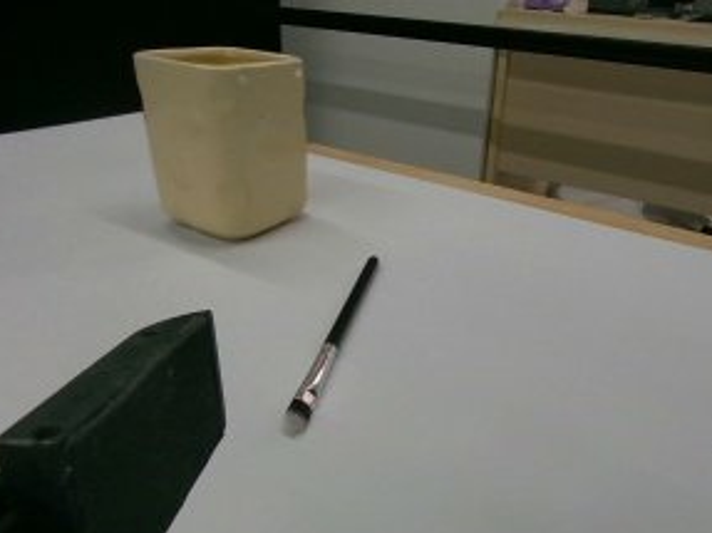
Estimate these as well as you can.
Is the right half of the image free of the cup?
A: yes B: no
A: yes
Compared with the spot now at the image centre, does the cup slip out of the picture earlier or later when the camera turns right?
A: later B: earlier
B: earlier
